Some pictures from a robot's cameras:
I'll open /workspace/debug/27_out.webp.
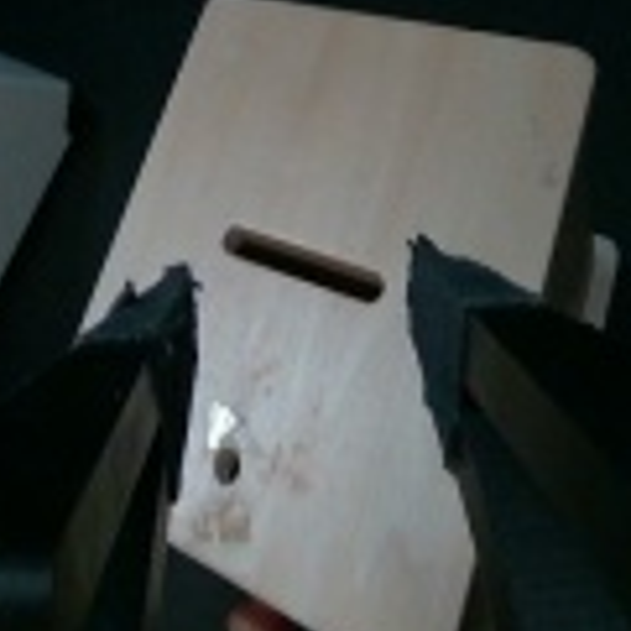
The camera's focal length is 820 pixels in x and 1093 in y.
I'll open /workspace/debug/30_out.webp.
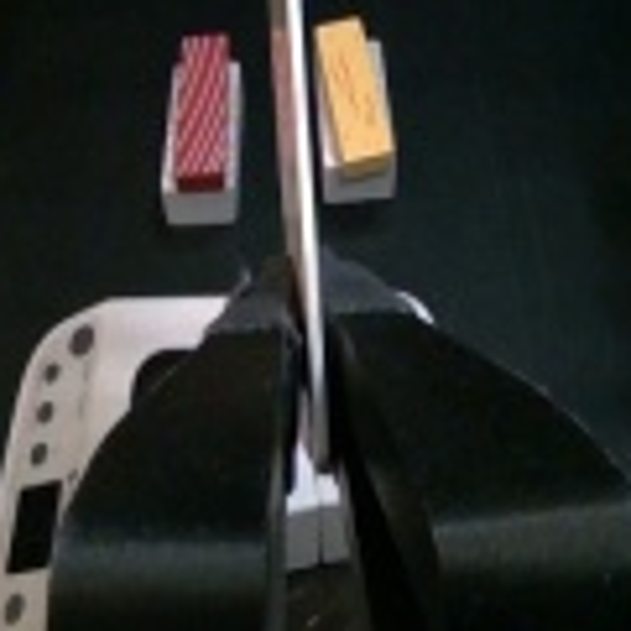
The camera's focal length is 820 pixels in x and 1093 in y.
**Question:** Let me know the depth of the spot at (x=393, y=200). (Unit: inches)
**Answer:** about 15.6 in

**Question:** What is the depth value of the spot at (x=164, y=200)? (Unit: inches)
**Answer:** about 15.1 in

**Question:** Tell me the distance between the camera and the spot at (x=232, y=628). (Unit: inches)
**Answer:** about 2.9 in

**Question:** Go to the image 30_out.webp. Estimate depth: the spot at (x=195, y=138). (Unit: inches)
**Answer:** about 15.1 in

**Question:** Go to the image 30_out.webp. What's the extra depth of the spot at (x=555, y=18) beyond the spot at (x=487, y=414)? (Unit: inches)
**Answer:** about 14.2 in

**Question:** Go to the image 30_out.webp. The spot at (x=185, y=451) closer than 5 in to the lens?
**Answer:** yes

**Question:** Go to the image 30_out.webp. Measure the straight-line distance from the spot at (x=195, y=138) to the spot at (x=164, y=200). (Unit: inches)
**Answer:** about 1.1 in

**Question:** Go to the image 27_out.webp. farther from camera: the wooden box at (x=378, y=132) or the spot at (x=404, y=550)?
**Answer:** the wooden box at (x=378, y=132)

